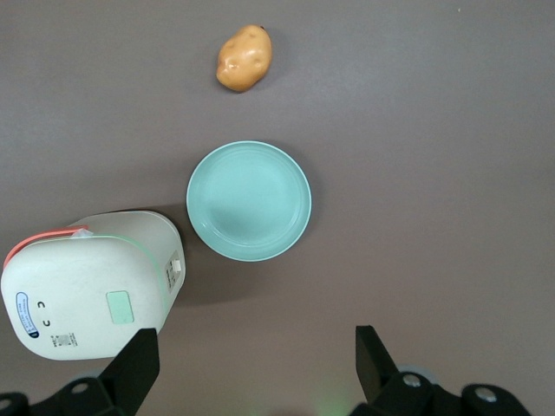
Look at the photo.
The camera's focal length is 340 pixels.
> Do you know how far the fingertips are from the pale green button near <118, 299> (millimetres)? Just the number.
314
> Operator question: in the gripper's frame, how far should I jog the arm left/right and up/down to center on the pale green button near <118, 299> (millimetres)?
188 to the left, then 87 down
